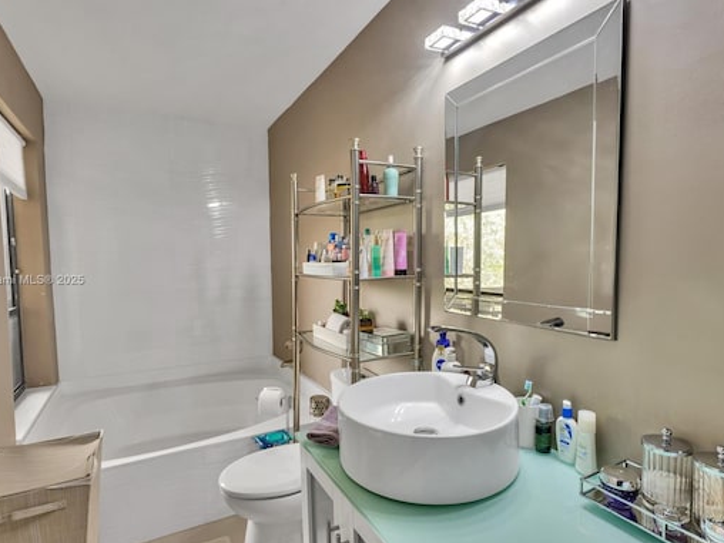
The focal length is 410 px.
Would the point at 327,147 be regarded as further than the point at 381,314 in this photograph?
Yes

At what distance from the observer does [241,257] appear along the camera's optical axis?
138 inches

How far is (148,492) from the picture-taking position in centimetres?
200

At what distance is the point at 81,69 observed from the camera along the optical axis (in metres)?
2.41

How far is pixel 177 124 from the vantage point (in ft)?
10.5

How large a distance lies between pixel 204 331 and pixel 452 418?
8.66ft

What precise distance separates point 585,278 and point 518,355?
0.34 metres

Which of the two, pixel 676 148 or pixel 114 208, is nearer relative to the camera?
pixel 676 148

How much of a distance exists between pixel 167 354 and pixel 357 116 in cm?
236

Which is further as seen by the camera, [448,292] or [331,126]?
[331,126]

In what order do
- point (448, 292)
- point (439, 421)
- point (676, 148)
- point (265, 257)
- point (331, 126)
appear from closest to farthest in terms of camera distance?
point (676, 148) < point (439, 421) < point (448, 292) < point (331, 126) < point (265, 257)

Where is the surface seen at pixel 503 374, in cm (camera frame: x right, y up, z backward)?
(47, -34, -137)

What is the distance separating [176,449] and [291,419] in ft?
2.09

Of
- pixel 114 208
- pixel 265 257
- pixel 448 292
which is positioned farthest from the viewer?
pixel 265 257

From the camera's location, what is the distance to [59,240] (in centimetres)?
287

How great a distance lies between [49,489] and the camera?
1.37 meters

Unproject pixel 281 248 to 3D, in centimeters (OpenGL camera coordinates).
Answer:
(-65, 18, -335)

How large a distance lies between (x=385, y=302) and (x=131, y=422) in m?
2.30

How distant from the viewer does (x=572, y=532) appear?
825 millimetres

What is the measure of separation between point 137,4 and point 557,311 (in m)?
2.12

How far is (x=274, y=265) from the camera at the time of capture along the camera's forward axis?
3543 millimetres

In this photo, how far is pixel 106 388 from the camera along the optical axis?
9.87 ft

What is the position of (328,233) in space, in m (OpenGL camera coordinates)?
(-0.20, 0.23, -2.46)
